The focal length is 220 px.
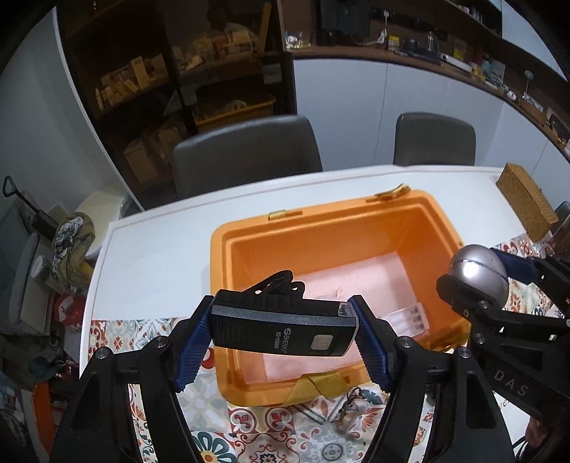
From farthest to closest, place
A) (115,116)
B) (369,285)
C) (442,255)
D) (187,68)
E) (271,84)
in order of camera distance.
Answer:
(271,84)
(115,116)
(187,68)
(369,285)
(442,255)

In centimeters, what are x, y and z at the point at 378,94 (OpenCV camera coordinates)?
(39.9, -61.1, 69.2)

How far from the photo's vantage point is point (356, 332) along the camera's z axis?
0.332 ft

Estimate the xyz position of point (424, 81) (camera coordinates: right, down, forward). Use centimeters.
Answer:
(64.2, -72.8, 62.8)

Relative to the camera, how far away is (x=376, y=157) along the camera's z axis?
961 millimetres

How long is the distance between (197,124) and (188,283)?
28.53 inches

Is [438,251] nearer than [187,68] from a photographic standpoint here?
Yes

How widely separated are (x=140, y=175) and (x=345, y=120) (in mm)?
1020

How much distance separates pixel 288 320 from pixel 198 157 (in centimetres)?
51.0

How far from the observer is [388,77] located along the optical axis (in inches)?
24.59

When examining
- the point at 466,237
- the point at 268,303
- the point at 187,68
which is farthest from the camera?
the point at 187,68

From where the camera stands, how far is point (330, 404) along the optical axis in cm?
24.1

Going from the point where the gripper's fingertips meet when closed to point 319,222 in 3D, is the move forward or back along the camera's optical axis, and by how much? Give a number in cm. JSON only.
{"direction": "forward", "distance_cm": 12.5}

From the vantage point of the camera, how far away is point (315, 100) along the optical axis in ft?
2.262

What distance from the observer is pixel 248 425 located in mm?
230

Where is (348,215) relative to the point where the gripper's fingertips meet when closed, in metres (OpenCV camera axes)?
(0.081, -0.067, 0.125)

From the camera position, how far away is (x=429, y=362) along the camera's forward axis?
0.063 metres

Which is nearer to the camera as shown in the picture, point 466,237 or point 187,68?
point 466,237

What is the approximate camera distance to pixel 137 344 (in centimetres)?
30.7

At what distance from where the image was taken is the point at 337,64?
1.891 ft

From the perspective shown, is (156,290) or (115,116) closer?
(156,290)

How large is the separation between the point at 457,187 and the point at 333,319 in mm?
622

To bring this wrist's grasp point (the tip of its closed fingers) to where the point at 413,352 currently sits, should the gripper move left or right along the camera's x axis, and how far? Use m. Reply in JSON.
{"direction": "right", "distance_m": 0.051}

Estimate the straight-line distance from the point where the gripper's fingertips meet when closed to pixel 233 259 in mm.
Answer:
133

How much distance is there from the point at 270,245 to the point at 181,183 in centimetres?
37.8

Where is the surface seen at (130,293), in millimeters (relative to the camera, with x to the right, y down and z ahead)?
(-319, 107, 370)

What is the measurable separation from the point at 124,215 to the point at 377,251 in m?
1.245
